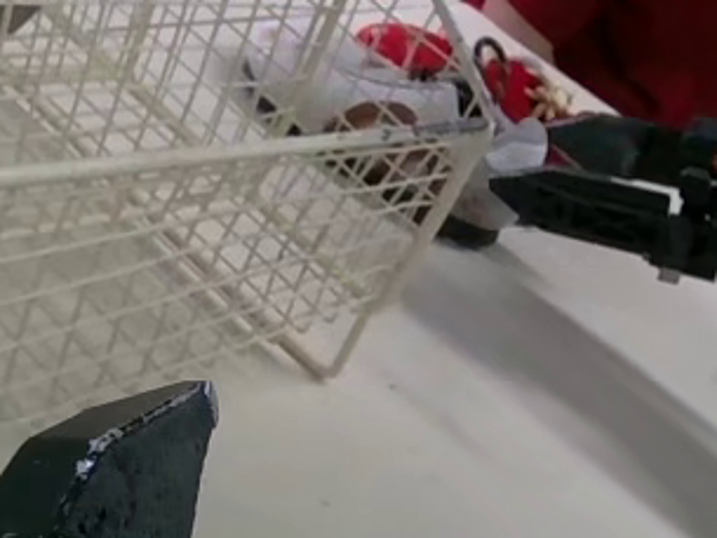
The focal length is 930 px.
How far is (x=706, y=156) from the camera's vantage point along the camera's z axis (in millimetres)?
355

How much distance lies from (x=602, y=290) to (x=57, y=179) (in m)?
0.360

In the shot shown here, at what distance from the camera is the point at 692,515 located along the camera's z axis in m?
0.342

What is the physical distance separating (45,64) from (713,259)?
0.841ft

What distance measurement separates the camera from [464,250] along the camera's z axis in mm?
428

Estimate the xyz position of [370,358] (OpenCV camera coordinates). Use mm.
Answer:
(5, 32, 334)

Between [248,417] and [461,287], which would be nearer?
[248,417]

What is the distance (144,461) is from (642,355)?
0.377 meters

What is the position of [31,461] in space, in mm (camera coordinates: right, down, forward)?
(-26, 15, 76)

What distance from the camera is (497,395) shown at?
13.73 inches

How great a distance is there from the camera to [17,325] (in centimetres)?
26.3

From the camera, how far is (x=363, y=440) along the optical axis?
0.974 ft

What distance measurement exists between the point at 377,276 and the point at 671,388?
0.175 metres

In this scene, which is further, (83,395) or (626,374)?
(626,374)

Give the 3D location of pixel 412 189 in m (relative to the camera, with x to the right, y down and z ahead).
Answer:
(0.018, -0.025, 0.299)

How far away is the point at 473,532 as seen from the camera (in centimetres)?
28.5

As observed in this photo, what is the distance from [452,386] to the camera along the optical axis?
1.118ft

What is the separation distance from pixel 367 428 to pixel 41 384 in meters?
0.102

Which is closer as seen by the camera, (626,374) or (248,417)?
(248,417)

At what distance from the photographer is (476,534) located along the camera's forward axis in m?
0.284

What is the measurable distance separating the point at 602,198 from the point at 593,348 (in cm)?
8.6
